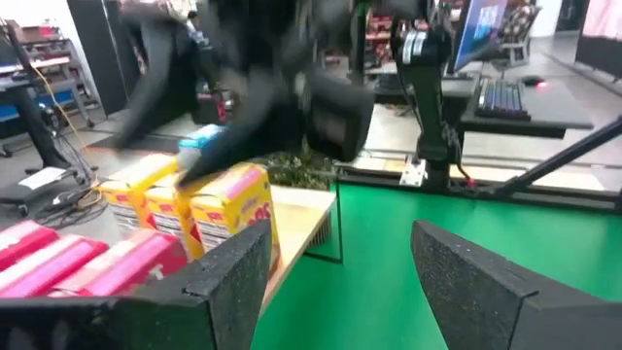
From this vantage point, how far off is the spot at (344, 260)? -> around 57.6 centimetres
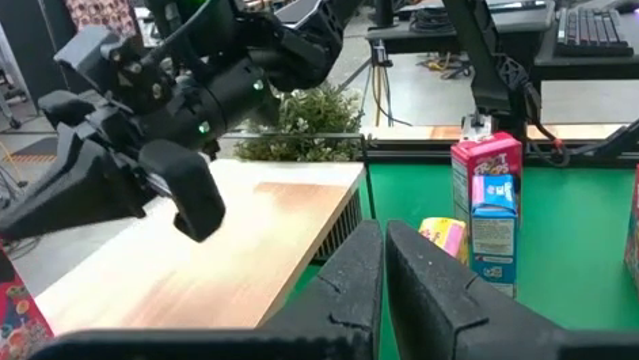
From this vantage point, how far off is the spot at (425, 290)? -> around 7.0 centimetres
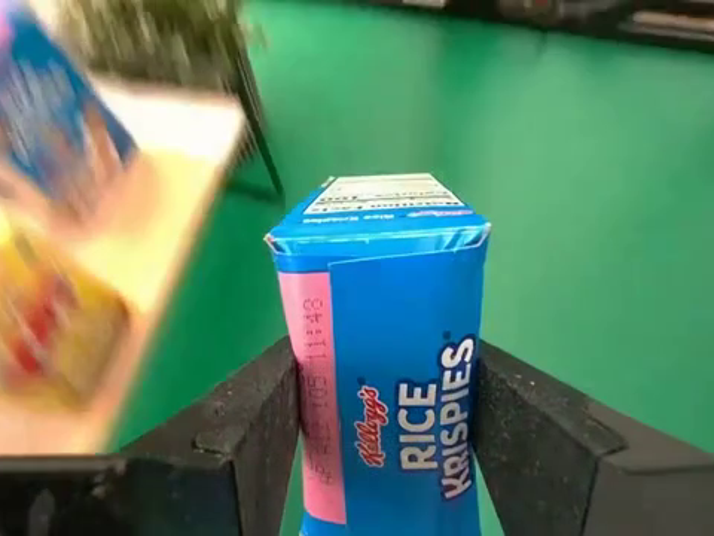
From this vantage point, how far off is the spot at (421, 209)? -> around 10.7 centimetres
